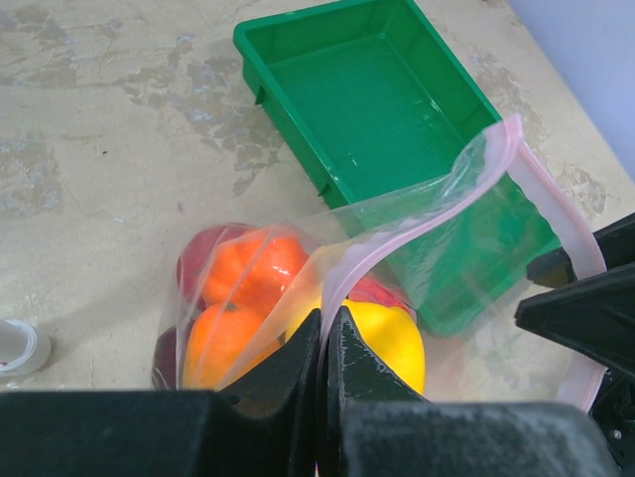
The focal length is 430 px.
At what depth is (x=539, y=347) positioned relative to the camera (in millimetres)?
466

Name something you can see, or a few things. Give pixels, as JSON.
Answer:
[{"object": "zipper", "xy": [393, 239]}]

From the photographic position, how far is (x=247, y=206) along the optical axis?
1.427 ft

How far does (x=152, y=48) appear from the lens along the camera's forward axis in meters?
0.472

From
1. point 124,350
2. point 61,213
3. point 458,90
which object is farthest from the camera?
point 458,90

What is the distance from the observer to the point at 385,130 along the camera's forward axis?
20.34 inches

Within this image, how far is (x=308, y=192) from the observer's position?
459mm

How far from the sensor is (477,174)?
0.165m

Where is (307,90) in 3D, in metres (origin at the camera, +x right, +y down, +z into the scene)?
(-0.011, -0.174, 0.506)

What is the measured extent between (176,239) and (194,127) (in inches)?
4.91

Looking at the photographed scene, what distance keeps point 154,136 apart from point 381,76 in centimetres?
28.9

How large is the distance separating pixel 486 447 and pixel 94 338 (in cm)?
38.6

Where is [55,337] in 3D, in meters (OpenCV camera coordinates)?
(-0.206, 0.078, 0.351)

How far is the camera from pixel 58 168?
0.400 meters

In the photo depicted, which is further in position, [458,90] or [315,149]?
[458,90]

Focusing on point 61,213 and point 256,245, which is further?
point 61,213

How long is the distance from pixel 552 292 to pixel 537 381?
0.333m

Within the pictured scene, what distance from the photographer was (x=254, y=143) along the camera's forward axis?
0.463m
